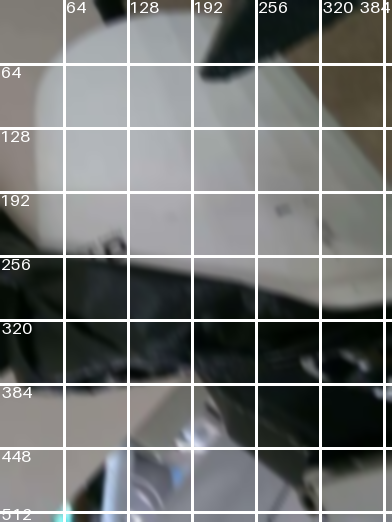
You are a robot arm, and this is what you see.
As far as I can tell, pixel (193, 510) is 118.8 centimeters from the camera.
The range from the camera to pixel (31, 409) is 63.3 centimeters.
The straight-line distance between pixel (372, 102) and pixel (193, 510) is 141.5 centimeters.
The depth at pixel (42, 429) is 65.4 centimeters.
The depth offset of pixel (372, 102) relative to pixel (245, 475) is -67.6 centimeters.
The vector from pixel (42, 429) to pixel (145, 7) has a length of 88.8 centimeters.
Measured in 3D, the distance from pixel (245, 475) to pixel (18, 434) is 89.5 centimeters.
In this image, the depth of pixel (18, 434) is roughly 61.9 centimeters.
